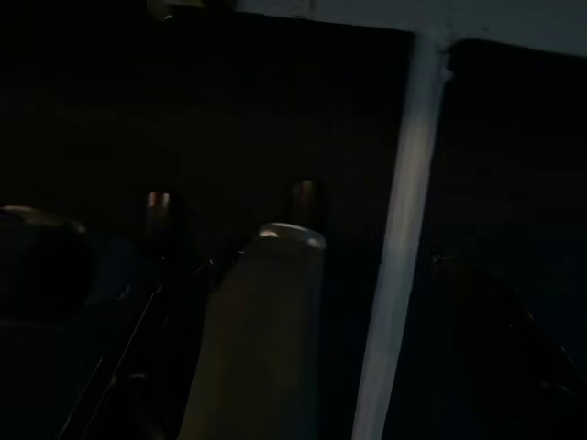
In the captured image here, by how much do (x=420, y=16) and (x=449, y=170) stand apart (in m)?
0.26

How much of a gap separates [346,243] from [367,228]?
0.04 meters

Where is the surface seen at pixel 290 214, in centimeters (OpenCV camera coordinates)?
(-0.7, -0.4, 65.4)

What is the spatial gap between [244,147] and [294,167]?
0.09 metres

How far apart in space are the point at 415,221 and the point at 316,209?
17.3 cm

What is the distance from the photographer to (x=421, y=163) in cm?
63.3

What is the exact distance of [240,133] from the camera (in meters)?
0.64

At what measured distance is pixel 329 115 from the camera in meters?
0.62

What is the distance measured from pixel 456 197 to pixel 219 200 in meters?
0.41

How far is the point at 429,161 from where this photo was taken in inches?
24.88

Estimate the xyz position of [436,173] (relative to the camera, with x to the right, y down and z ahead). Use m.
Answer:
(0.243, -0.073, 0.635)

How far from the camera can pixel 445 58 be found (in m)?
0.60

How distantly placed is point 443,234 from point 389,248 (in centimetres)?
9.7

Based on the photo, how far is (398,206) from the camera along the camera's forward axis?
2.124ft

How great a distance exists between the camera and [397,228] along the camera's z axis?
65.5 centimetres

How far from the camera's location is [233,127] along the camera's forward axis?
63.7 cm

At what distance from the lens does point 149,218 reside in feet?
2.17

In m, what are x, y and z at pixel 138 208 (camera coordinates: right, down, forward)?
(-0.282, -0.014, 0.669)
